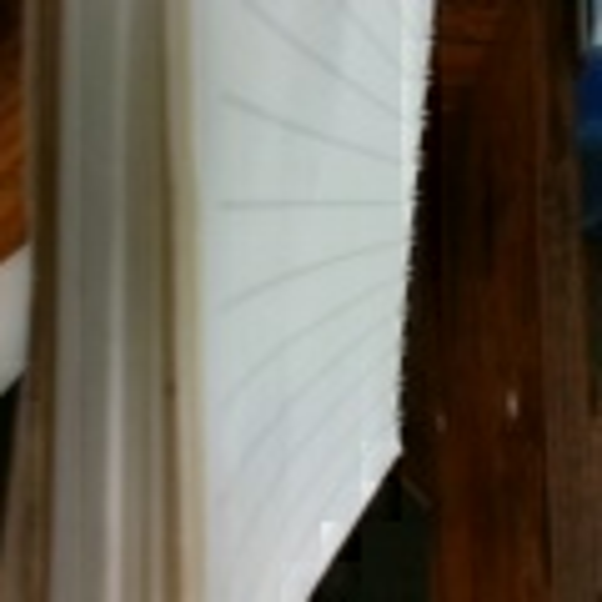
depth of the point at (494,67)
The point at (494,67) lies at roughly 10.1 inches from the camera.
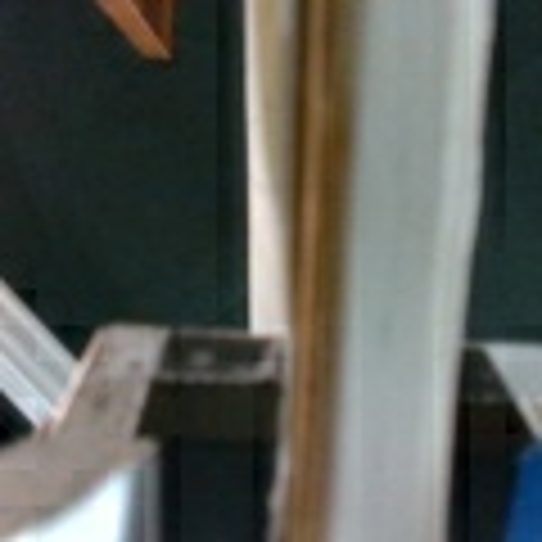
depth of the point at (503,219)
The point at (503,219) lies at roughly 24.2 inches from the camera.
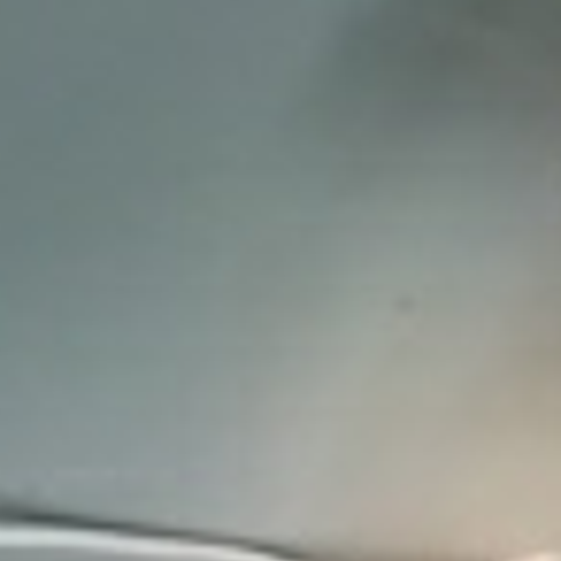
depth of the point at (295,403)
The point at (295,403) lies at roughly 13.7 inches from the camera.
